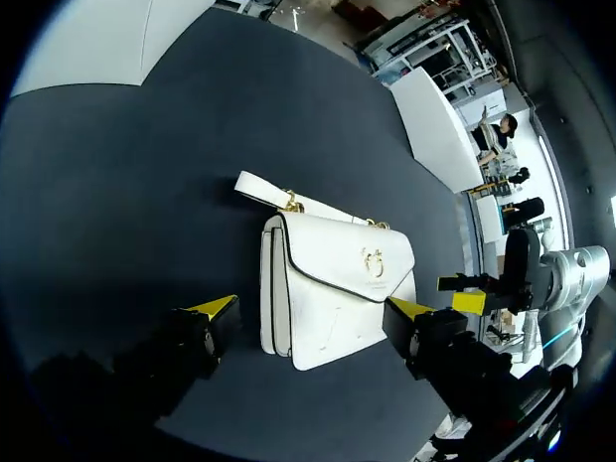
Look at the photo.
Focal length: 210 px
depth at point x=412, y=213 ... 416 mm
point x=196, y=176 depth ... 183 mm
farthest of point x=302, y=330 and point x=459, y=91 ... Point x=459, y=91
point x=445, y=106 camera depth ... 423 mm
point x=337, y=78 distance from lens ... 377 mm
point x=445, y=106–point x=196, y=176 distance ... 629 mm
